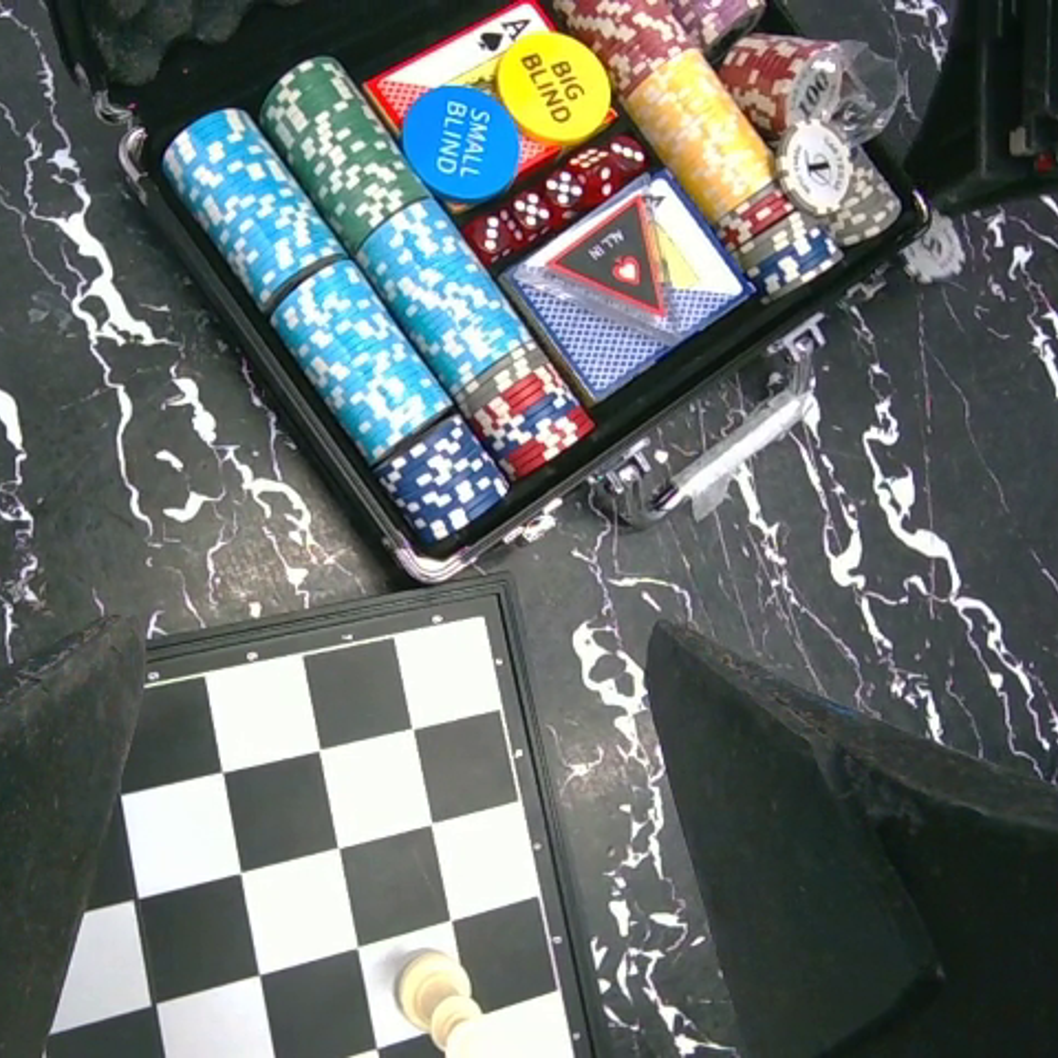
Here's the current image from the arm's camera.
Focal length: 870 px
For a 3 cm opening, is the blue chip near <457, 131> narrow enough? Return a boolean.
false

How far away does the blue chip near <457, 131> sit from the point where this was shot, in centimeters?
35.0 cm

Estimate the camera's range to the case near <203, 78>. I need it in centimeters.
32.4 cm

